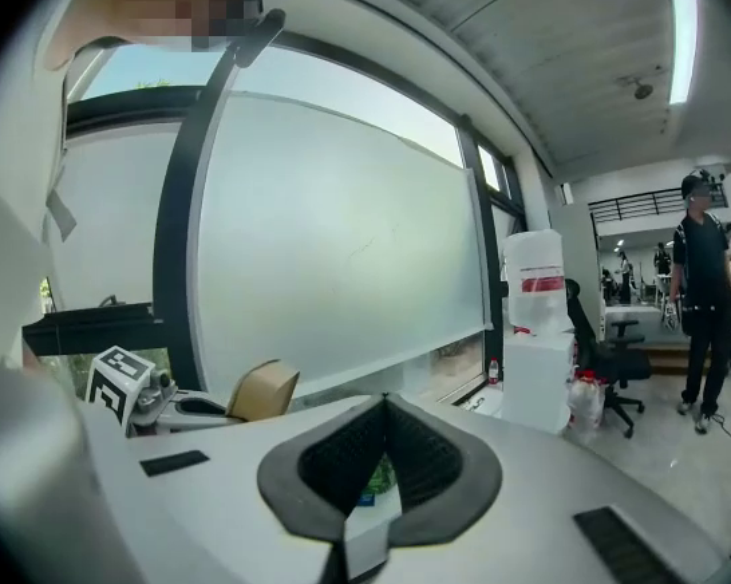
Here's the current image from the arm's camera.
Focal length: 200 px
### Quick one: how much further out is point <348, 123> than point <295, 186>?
12.5 cm

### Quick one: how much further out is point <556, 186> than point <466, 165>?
97.1 cm

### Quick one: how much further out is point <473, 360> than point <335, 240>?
56.6 cm

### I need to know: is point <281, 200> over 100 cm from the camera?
nope

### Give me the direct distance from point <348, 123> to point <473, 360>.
175.4 cm

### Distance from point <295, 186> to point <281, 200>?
8.1 cm

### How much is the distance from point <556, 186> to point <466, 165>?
271.1 cm

